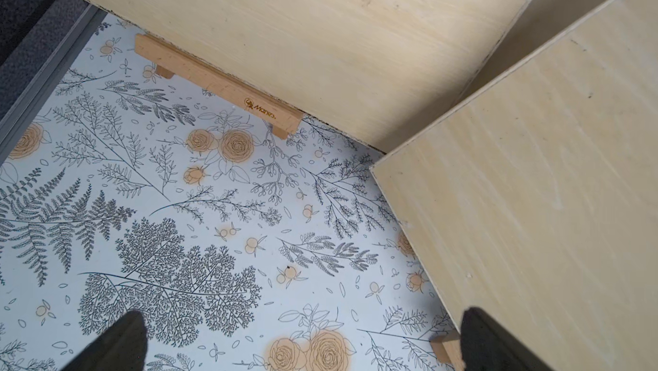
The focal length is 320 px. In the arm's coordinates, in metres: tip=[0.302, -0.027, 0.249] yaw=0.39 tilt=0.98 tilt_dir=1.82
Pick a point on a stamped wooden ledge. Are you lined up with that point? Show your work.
Stamped wooden ledge: pixel (218, 85)
Going straight down, the gripper lands at: (246, 325)
Error right in the picture ≈ -0.048 m
Error up in the picture ≈ 0.206 m
Picture right, in the arm's axes = (cos(yaw), sin(yaw)) = (cos(0.39), sin(0.39)) = (0.925, 0.380)
Picture up, in the arm's axes = (-sin(yaw), cos(yaw)) = (-0.380, 0.925)
Move = error right × picture right + error up × picture up = -0.048 × (0.925, 0.380) + 0.206 × (-0.380, 0.925) = (-0.123, 0.172) m
Target = tip + move = (0.302, -0.027) + (-0.123, 0.172) = (0.179, 0.145) m
Length of the move = √((-0.123)² + 0.172²) = 0.211 m
Lined up (within 0.02 m)? 0.211 ≥ 0.02, so no
